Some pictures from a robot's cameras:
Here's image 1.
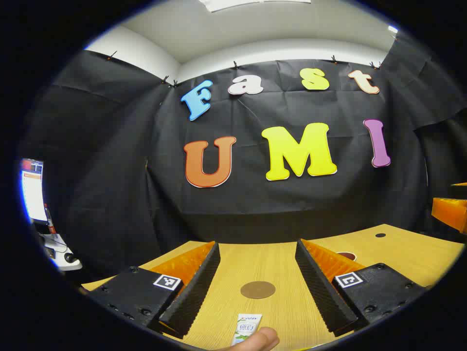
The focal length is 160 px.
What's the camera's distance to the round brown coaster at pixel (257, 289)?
roughly 0.29 m
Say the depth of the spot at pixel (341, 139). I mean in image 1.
roughly 0.61 m
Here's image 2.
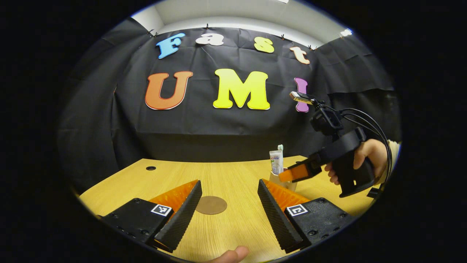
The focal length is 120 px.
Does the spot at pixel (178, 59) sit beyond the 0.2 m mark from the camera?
yes
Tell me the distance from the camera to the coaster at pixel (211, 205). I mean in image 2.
roughly 0.24 m
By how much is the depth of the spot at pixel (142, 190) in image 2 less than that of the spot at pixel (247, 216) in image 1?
0.43 m
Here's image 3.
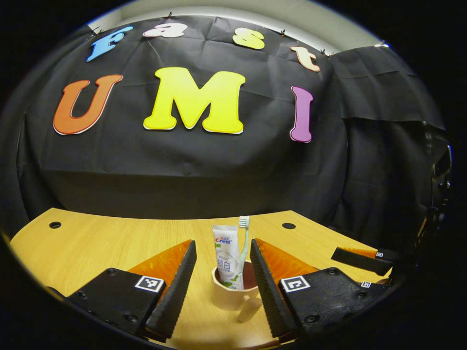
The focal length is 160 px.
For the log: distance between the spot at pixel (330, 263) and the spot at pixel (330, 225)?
roughly 0.54 m
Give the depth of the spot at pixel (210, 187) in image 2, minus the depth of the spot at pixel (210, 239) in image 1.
-0.36 m
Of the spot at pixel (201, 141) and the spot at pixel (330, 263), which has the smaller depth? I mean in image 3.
the spot at pixel (330, 263)
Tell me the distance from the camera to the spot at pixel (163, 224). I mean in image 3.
roughly 0.44 m
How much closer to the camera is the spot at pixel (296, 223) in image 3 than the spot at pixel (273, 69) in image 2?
0.12 m
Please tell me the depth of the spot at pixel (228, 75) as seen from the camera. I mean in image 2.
roughly 0.60 m
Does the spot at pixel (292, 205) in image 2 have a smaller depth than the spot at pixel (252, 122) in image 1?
yes
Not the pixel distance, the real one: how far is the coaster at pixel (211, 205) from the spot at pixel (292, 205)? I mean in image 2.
roughly 0.24 m
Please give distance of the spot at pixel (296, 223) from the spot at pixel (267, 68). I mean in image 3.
roughly 0.76 m
